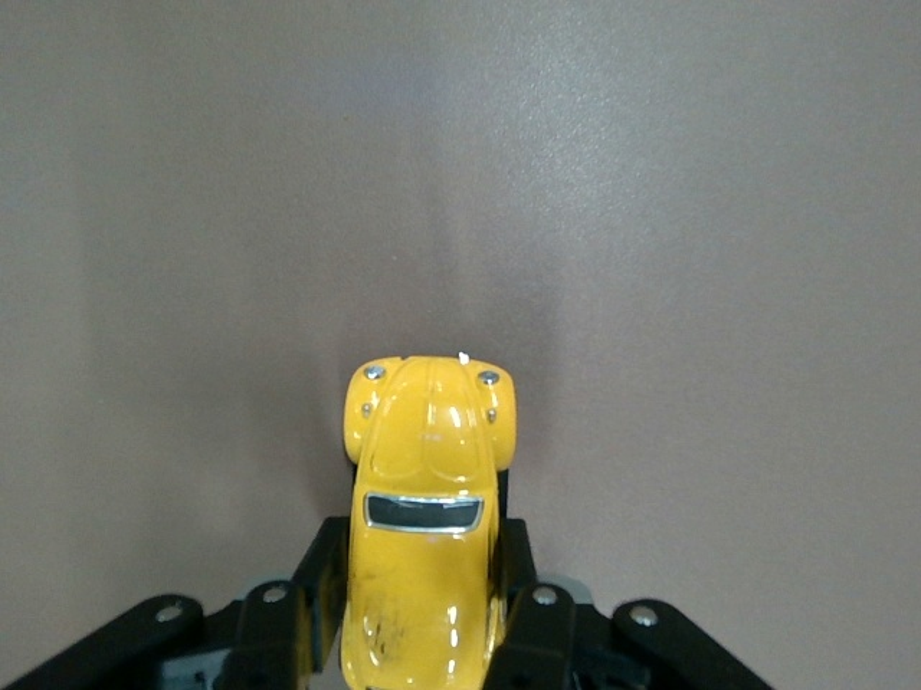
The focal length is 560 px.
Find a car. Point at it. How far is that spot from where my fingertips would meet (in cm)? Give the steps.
Where the fingertips would meet: pixel (427, 549), depth ≈ 16.4 cm
Car: pixel (423, 519), depth ≈ 13.2 cm
Forward = object depth - fingertip depth = 13.2 - 16.4 = -3.2 cm
Right of the fingertips ≈ 0.1 cm
Down from the fingertips ≈ -1.9 cm
Straight-line distance = √(forward² + right² + down²) = √((-3.2)² + 0.1² + (-1.9)²) = 3.7 cm
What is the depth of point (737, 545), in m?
0.167
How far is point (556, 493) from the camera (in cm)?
16.5
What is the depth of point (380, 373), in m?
0.147
